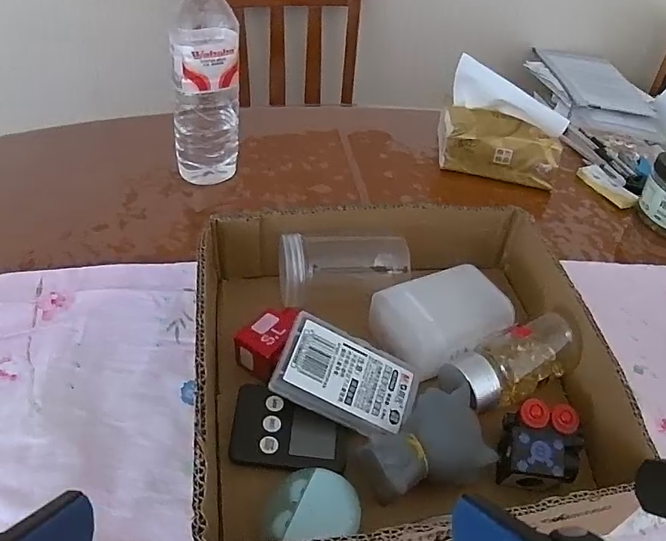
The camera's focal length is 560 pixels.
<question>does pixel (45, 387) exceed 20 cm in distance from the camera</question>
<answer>Yep.</answer>
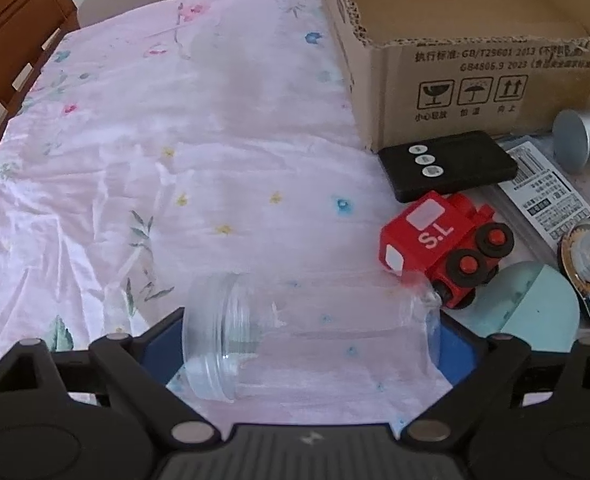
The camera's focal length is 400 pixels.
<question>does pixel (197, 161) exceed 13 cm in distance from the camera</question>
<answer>Yep.</answer>
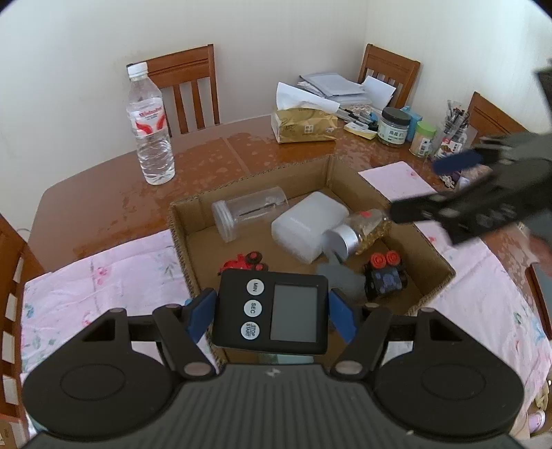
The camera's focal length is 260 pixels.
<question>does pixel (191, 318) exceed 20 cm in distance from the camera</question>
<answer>Nope.</answer>
